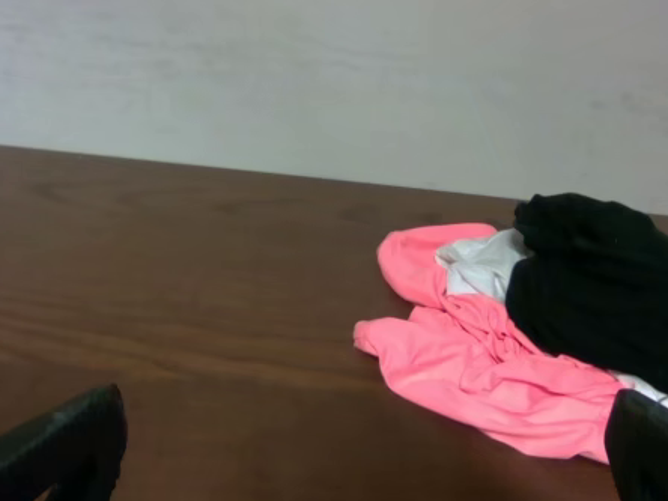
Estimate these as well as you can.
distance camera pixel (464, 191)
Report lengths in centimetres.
61.4 cm.

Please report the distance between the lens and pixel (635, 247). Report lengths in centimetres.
34.3 cm.

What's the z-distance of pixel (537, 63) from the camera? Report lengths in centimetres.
52.8 cm.

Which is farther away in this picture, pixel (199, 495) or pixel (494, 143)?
Pixel (494, 143).

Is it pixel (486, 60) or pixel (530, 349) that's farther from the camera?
Pixel (486, 60).

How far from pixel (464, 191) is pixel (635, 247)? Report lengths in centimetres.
28.7 cm.

